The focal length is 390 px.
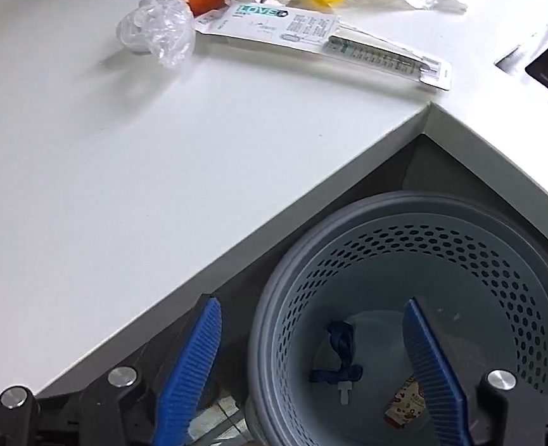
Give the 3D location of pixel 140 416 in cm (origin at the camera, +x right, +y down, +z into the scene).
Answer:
(-2.9, 4.1, 7.2)

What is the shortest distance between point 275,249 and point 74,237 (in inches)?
5.92

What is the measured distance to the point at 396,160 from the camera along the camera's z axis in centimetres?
32.5

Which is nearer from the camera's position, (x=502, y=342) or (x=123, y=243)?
(x=123, y=243)

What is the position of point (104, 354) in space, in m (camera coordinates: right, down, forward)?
(-0.104, 0.079, 0.210)

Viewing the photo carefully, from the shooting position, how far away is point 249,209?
0.238 meters

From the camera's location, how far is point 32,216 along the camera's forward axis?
0.823ft

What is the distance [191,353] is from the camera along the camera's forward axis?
9.5 cm

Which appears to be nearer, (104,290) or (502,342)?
(104,290)

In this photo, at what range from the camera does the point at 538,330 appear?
0.281 meters

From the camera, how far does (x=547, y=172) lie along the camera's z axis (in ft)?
0.763

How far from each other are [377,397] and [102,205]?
1.320 feet

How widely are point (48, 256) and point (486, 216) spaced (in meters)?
0.336

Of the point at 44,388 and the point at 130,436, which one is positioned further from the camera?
the point at 44,388

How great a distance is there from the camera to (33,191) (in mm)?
262

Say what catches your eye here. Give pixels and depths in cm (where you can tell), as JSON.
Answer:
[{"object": "small printed wrapper", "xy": [405, 406], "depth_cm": 43.3}, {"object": "long flat toothbrush package", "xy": [325, 42], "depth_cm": 28.6}, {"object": "white L-shaped countertop", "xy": [71, 172], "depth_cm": 26.6}, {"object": "round perforated bin", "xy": [521, 286], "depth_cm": 29.8}, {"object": "dark blue cord", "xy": [345, 340]}]

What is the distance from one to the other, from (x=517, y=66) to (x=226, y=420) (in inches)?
38.27

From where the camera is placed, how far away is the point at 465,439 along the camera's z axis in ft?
0.199
